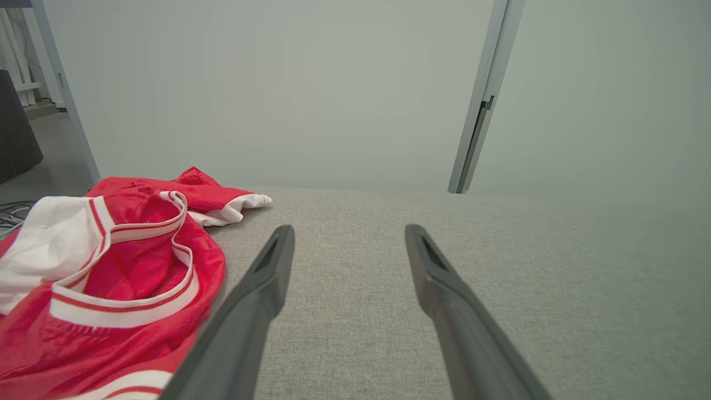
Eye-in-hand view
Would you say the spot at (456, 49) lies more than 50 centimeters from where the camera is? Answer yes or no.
Yes.
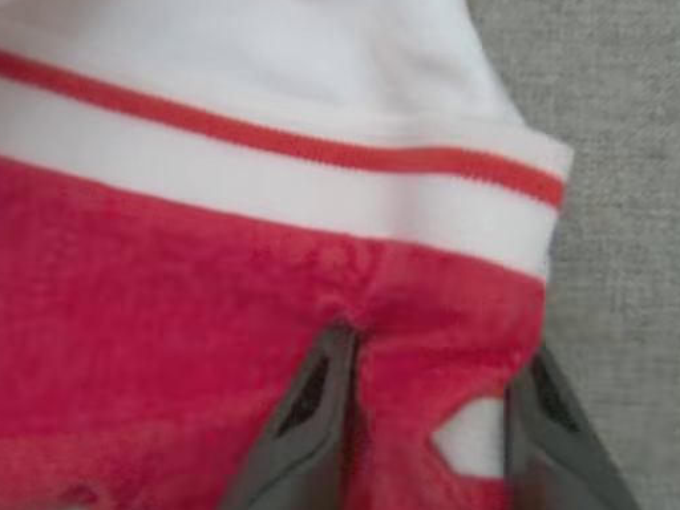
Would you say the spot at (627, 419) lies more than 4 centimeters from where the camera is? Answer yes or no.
Yes.
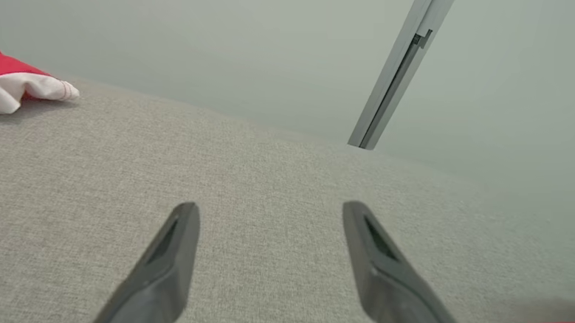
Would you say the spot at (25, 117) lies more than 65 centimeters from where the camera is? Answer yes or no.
No.
